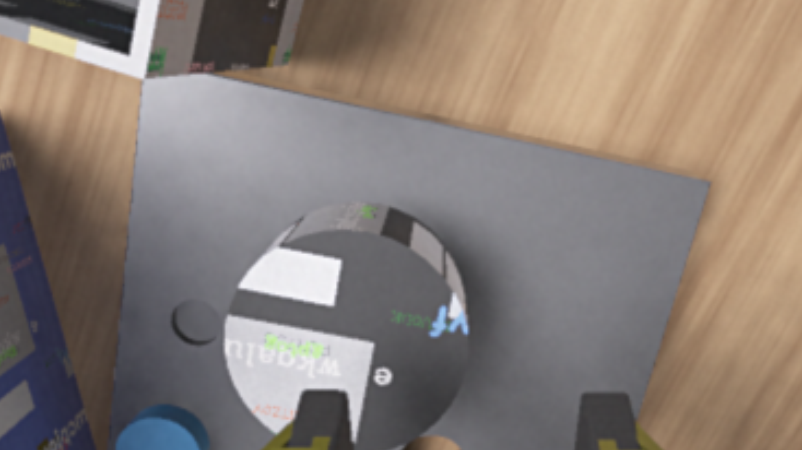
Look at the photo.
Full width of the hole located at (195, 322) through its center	1.3 cm
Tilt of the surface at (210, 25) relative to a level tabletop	90°
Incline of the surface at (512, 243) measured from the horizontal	0°
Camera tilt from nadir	13°
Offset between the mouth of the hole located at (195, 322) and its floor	0.4 cm
